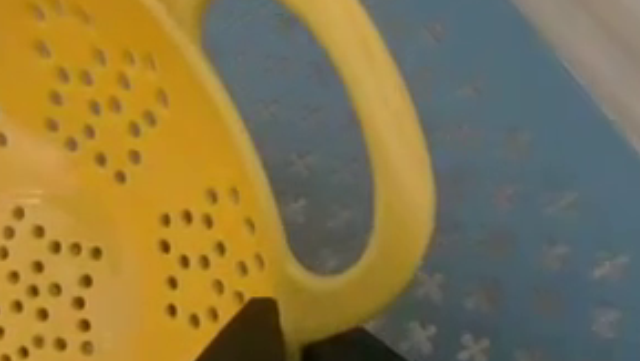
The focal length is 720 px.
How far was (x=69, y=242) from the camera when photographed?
0.142m

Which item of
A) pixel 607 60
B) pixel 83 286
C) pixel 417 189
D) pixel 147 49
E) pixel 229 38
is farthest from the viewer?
pixel 607 60

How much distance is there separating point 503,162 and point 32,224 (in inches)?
4.05

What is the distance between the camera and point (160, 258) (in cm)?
13.3

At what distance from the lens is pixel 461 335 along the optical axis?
159 mm

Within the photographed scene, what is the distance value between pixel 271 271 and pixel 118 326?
5.6 cm

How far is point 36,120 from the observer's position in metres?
0.135

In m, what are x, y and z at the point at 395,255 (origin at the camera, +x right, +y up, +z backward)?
(0.009, -0.010, -0.092)

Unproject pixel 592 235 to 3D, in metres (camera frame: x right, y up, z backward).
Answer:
(0.056, -0.012, -0.158)

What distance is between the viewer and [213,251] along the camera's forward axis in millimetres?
121

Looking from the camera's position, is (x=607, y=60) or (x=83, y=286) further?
(x=607, y=60)

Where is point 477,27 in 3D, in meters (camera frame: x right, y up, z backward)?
(0.036, 0.035, -0.173)

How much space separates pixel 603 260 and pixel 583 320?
0.013m

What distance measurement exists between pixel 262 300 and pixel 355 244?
70 millimetres

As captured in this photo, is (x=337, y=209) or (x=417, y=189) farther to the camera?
(x=337, y=209)

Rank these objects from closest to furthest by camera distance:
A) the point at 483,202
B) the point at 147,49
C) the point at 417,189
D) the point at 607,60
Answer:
the point at 417,189 → the point at 147,49 → the point at 483,202 → the point at 607,60

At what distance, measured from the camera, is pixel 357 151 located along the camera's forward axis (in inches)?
6.84

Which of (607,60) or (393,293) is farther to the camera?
(607,60)

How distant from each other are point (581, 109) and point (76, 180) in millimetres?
109

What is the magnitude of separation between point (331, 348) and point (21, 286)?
84 millimetres

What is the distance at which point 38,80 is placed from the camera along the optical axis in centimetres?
12.9

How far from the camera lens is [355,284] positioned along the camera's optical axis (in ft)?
0.305

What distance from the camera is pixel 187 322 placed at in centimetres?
13.0
